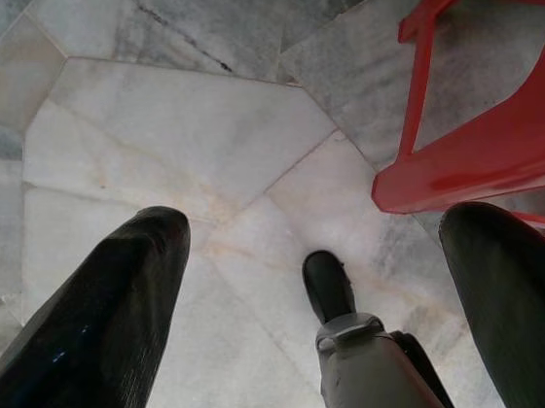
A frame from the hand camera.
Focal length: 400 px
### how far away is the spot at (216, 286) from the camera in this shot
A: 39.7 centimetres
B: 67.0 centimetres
B

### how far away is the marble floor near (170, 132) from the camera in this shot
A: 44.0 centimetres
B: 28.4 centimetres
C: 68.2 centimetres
C

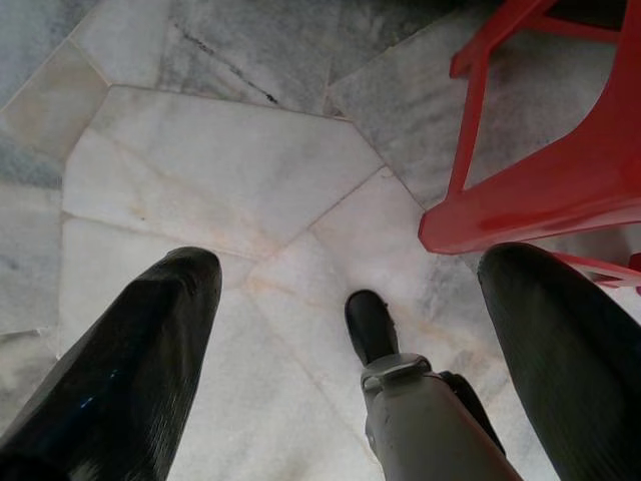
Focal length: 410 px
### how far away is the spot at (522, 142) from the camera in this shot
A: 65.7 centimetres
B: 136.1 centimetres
A

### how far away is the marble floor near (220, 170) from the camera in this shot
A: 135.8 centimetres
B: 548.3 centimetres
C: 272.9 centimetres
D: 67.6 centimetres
D

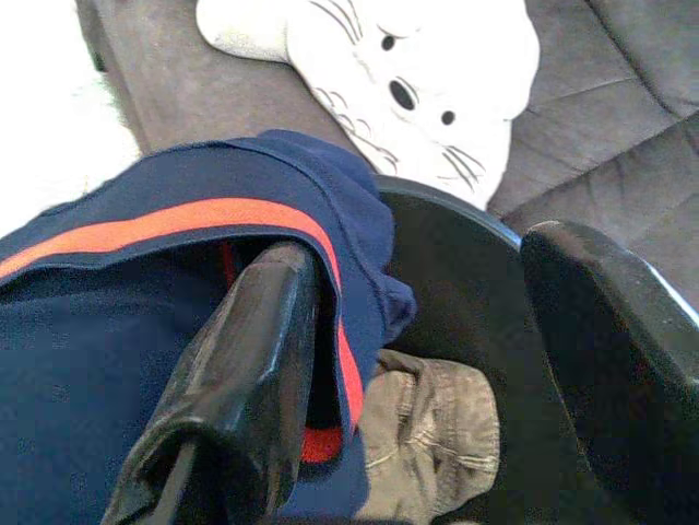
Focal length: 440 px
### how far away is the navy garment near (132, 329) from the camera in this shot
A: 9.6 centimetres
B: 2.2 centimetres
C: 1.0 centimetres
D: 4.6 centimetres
A

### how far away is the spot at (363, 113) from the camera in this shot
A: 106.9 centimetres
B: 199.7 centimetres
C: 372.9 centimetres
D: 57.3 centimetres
D

